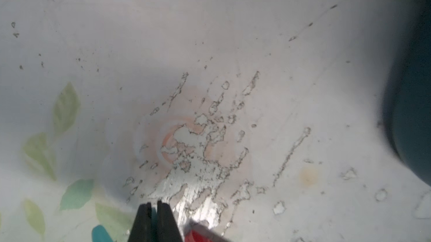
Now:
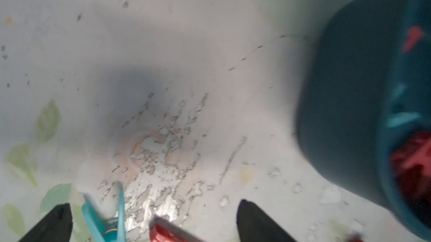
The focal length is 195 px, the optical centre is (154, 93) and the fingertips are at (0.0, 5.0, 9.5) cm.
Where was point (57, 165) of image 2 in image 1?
[77, 159]
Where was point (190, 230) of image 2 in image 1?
[234, 240]
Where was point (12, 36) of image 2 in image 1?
[22, 9]
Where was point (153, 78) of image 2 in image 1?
[188, 54]
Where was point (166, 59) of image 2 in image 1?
[204, 30]
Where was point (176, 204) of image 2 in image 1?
[217, 209]
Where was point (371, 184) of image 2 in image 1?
out of view
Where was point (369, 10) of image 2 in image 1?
out of view
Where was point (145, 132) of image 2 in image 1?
[179, 121]
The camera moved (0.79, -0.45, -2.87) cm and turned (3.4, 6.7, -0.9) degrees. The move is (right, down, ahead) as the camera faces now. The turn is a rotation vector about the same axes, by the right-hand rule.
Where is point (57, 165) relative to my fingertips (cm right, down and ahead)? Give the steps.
In image 1: (77, 159)
Lens distortion: small
Corrected for the turn = (77, 159) rotated by (-3.4, -6.7, 0.9) degrees = (46, 175)
Disparity in x = 46 - 57 = -11 px
Pixels from centre = 46 - 154 = -108 px
Depth = (focal length * move right - pixels from centre * move ahead) / disparity = (195 * 0.79 - (-108) * (-2.87)) / (-11) = (154.05 - 309.96) / (-11) = -155.91 / (-11) = 14.2 cm
Right of the camera: about -7.0 cm
Down from the camera: about 4.9 cm
Offset = (right, down, depth) - fingertips = (-7.0, 4.9, 14.2) - (0.0, 5.0, 9.5) = (-7.0, -0.1, 4.7) cm
Between the fingers? no
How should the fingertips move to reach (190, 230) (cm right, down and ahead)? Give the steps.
In image 1: (234, 240)
Lens distortion: small
Corrected for the turn = (234, 240) rotated by (-3.4, -6.7, 0.9) degrees = (209, 254)
Disparity in y = 254 - 230 = 24 px
Pixels from centre = 254 - 93 = 161 px
Depth = (focal length * move down - pixels from centre * move ahead) / disparity = (195 * (-0.45) - 161 * (-2.87)) / 24 = (-87.75 - (-462.07)) / 24 = 374.32 / 24 = 15.6 cm
Right of the camera: about 2.9 cm
Down from the camera: about 10.3 cm
Offset = (right, down, depth) - fingertips = (2.9, 10.3, 15.6) - (0.0, 5.0, 9.5) = (2.9, 5.3, 6.1) cm
Between the fingers? no
